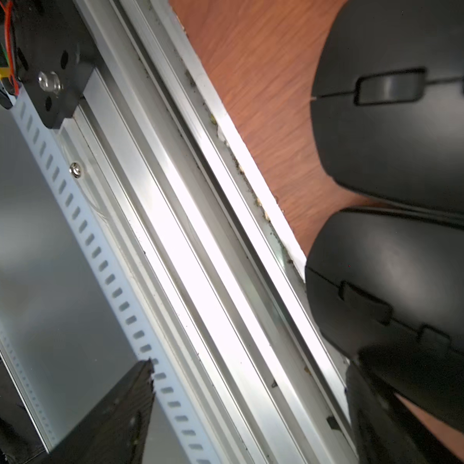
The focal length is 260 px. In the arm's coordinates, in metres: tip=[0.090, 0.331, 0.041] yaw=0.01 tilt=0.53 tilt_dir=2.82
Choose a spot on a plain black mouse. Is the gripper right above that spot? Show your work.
Plain black mouse: at (455, 120)
Going straight down, the gripper lands at: (293, 316)
Gap right in the image ≈ 0.046 m
Gap up in the image ≈ 0.081 m
Image right, in the arm's axes = (cos(yaw), sin(yaw)) = (cos(0.01), sin(0.01)) = (1.000, 0.010)
Image up, in the arm's axes = (-sin(yaw), cos(yaw)) = (-0.010, 1.000)
Move = gap right · image right + gap up · image up = 0.046 · (1.000, 0.010) + 0.081 · (-0.010, 1.000) = (0.045, 0.081) m
New position = tip + move = (0.090, 0.331) + (0.045, 0.081) = (0.135, 0.412) m
Distance to move = √(0.045² + 0.081²) = 0.093 m
Lined up (within 0.02 m)? 0.093 ≥ 0.02, so no
